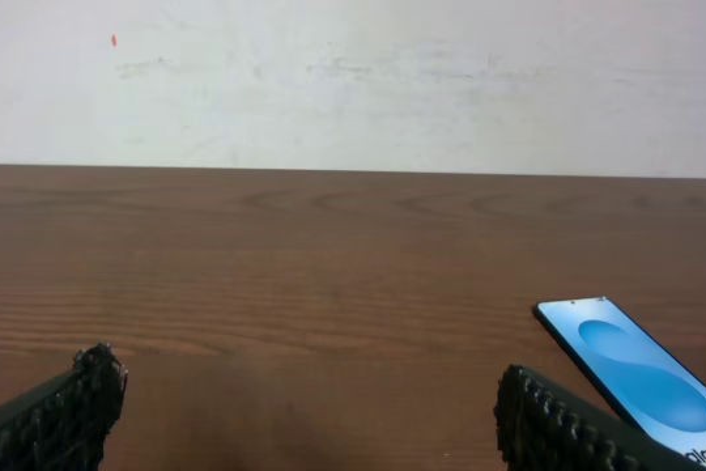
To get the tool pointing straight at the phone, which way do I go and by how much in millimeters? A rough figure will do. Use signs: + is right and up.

(242, -156)

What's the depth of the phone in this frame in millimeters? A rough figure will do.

296

